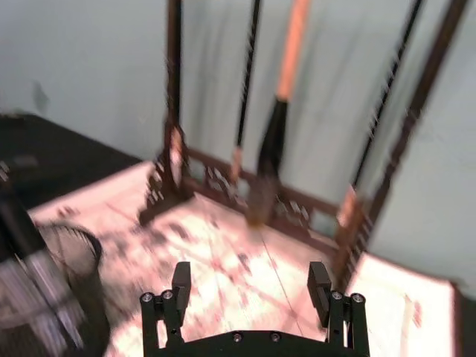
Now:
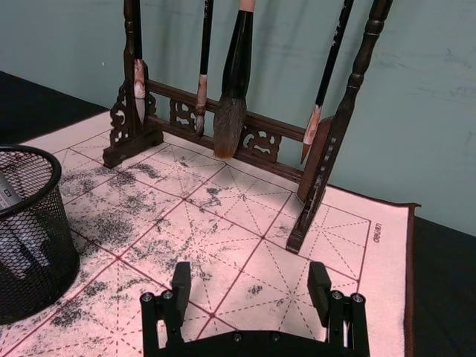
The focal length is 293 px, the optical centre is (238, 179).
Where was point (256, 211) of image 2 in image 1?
[287, 283]
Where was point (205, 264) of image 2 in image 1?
hidden
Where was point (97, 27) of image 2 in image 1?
[139, 88]
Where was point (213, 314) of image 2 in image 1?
out of view
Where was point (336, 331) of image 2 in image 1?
on the gripper
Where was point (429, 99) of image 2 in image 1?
out of view
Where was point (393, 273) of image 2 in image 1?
out of view
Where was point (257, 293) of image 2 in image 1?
out of view
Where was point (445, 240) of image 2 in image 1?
out of view
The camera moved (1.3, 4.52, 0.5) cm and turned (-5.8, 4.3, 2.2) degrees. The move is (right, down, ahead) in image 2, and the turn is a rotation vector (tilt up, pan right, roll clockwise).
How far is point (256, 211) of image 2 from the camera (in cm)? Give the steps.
Same point in image 1: (287, 283)
Lens distortion: small
Corrected for the turn = (287, 283) rotated by (5.8, -4.3, -2.2) degrees = (267, 248)
Disparity in y = 248 - 211 = 37 px
Pixels from centre = 248 - 179 = 69 px
Depth = (focal length · move down - pixels from centre · move ahead) / disparity = (293 · 4.52 - 69 · 0.5) / 37 = (1324.36 - 34.5) / 37 = 1289.86 / 37 = 34.9 cm
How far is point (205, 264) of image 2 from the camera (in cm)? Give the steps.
Same point in image 1: hidden, so can't triangulate
Estimated depth ≈ 27.0 cm
